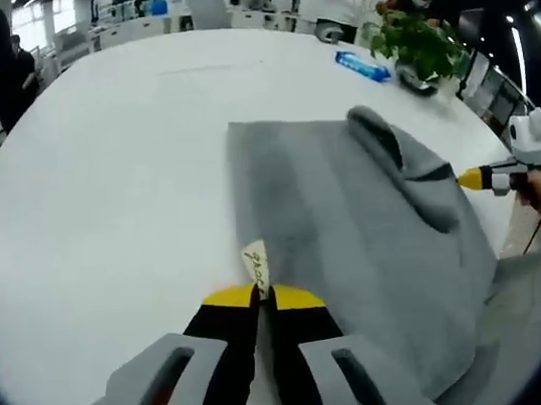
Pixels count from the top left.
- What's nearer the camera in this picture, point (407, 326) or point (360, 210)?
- point (407, 326)
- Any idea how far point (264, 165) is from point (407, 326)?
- 16.4 cm
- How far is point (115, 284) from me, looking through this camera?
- 11.3 cm
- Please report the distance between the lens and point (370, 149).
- 19.4 cm
